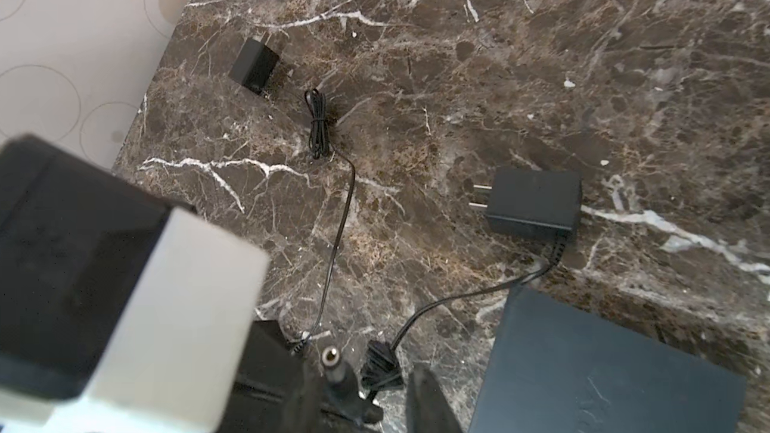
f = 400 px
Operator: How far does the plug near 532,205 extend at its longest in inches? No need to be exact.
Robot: roughly 3 inches
